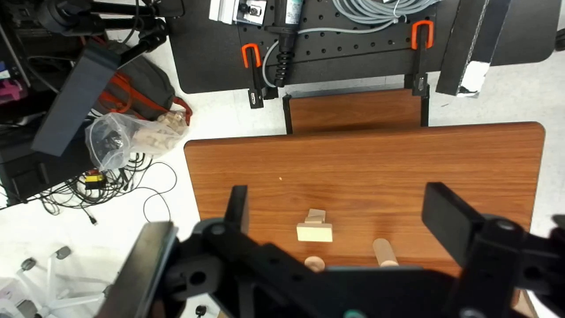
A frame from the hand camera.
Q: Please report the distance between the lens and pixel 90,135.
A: 4.0 ft.
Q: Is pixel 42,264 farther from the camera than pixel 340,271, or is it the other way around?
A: Pixel 42,264.
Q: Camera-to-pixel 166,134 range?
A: 4.7 ft.
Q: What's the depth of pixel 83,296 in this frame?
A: 7.0 ft.
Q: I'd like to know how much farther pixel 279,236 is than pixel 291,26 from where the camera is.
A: 0.5 ft.
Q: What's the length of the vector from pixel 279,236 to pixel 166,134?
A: 3.2 ft.
